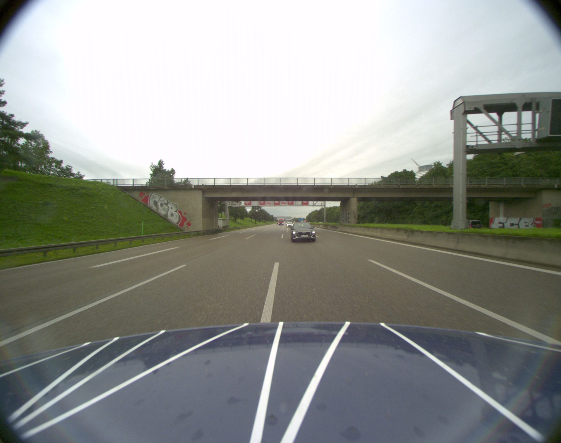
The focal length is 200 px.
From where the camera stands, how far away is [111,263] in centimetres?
914

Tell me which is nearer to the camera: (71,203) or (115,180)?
(71,203)

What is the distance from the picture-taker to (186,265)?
26.4 feet

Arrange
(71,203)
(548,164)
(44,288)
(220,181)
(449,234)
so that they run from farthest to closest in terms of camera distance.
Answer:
(548,164) > (220,181) > (71,203) > (449,234) > (44,288)

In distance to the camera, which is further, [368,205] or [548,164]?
[368,205]

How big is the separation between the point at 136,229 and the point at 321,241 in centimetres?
1996

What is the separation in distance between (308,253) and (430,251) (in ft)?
18.8

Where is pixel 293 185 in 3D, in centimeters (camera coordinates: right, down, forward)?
(163, -529, 2762)

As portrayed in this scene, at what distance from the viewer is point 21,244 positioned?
14091 millimetres

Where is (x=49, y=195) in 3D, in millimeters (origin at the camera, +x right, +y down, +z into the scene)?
(-23299, -2789, 19813)

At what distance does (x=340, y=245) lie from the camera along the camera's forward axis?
12.5 m

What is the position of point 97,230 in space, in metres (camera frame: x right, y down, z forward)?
(-17.58, 0.65, 18.83)

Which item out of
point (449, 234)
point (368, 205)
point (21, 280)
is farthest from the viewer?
point (368, 205)

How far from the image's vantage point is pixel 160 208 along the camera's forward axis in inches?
1126

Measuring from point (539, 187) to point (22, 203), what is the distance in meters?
59.2

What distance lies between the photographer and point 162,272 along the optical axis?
7088 mm

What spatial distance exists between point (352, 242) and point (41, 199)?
28857mm

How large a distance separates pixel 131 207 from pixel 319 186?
2457cm

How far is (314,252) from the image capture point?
10.1 metres

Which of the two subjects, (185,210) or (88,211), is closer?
(88,211)

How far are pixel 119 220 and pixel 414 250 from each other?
27.1 m

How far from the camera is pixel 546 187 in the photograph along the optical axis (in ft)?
88.2

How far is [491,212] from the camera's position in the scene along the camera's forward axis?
33986mm
